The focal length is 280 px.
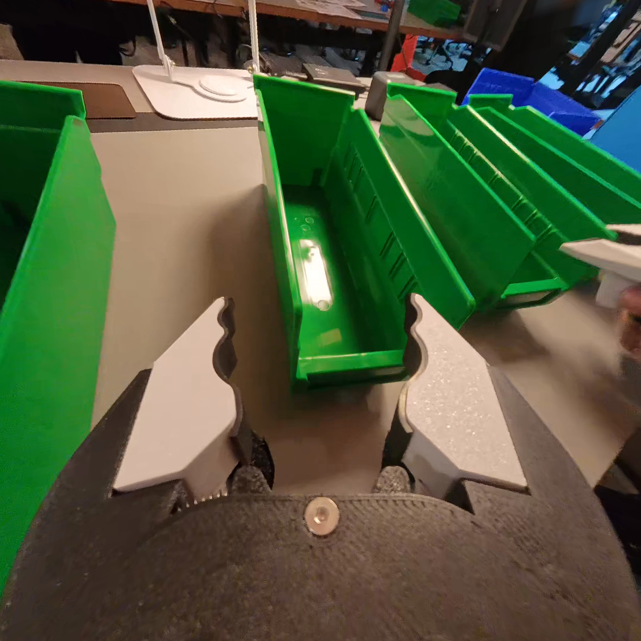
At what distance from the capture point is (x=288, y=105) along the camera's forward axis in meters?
0.295

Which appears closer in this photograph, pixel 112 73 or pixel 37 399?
pixel 37 399

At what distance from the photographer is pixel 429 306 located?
11.8cm

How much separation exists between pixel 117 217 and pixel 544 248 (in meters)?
0.423

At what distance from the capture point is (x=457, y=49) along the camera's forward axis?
436.2 cm

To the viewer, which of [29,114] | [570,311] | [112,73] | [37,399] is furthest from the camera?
[112,73]

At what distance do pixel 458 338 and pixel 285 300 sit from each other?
11.5 cm

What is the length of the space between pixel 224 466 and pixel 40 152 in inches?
11.14

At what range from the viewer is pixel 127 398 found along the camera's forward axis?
0.256 ft

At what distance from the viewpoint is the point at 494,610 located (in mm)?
39

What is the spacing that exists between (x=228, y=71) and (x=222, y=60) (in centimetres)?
164.8

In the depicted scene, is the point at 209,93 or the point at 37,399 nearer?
the point at 37,399

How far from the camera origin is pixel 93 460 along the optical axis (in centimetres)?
6.3

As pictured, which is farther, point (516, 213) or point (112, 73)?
point (112, 73)

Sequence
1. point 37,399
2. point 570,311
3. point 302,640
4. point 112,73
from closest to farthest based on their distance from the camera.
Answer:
1. point 302,640
2. point 37,399
3. point 570,311
4. point 112,73

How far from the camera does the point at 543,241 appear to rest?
28.8 centimetres

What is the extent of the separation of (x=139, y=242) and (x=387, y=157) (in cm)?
23.4

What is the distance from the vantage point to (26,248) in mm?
122

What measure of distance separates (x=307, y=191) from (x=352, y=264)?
5.27 inches

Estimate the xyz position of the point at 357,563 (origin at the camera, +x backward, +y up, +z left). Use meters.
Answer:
(-0.044, -0.039, -0.006)

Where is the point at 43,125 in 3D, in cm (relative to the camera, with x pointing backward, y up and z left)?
(-20.4, 13.8, 19.7)

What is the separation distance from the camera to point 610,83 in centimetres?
325.8

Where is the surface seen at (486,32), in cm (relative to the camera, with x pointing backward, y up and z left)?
(-148.0, 147.5, -85.5)
